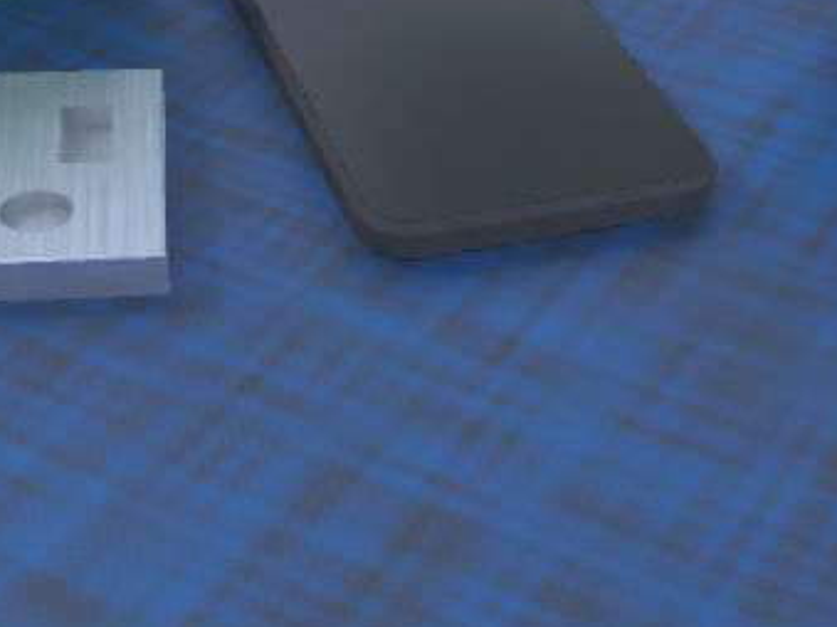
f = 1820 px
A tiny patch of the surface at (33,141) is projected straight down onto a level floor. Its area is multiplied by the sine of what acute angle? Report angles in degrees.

90°

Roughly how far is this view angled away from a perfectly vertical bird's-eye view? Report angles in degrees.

53°

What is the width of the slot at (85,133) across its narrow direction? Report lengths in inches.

0.4in

